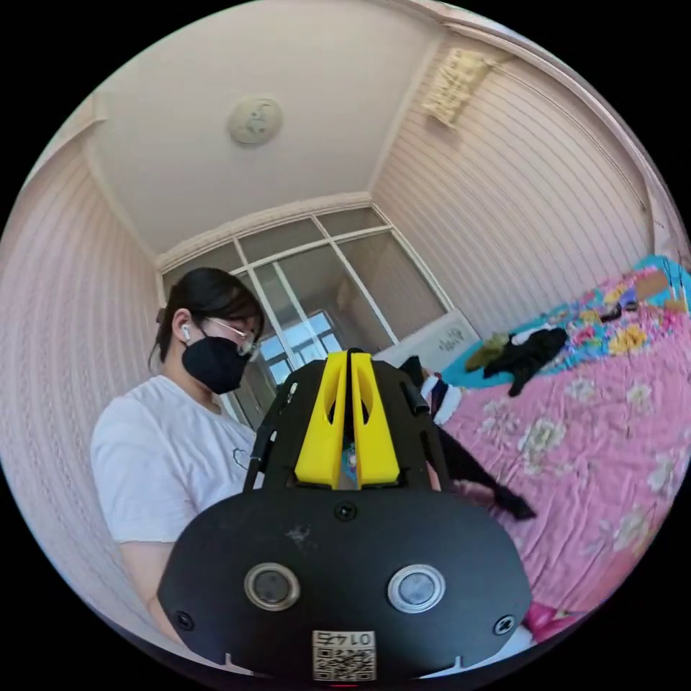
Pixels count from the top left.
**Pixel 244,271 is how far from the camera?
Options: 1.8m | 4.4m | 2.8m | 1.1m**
1.8m

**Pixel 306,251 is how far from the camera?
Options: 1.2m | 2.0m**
2.0m

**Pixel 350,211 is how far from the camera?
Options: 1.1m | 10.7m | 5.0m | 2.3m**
2.3m

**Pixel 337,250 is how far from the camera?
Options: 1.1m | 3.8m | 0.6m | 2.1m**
2.1m

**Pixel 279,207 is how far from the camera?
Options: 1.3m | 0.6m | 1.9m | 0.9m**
1.9m

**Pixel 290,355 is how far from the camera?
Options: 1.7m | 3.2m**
1.7m

